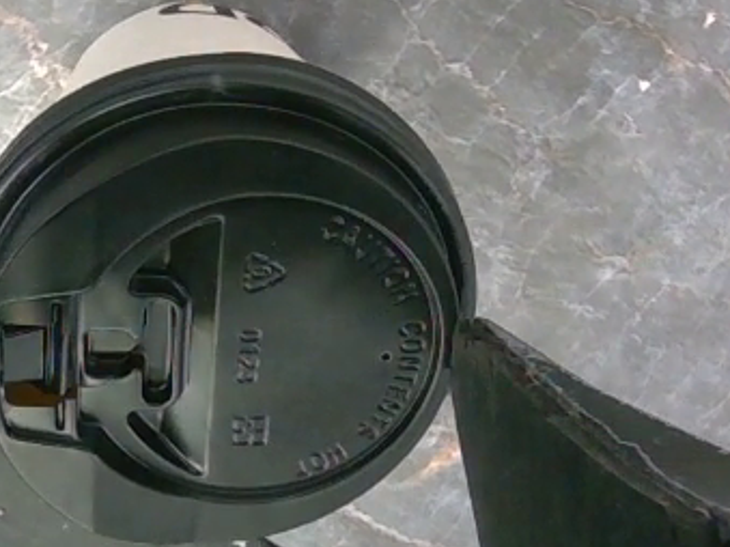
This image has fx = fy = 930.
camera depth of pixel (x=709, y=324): 12.8 in
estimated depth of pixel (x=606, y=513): 3.7 in
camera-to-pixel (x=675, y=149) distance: 11.4 in
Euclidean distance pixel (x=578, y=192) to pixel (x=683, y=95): 1.6 in
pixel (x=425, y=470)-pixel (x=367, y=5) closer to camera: Pixel (x=367, y=5)
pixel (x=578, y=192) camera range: 11.4 in
